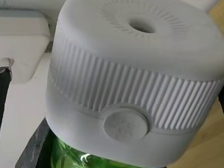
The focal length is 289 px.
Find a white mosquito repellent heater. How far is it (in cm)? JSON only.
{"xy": [137, 67], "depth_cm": 7.6}
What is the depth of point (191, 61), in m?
0.08
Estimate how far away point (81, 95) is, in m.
0.08
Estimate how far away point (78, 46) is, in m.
0.08
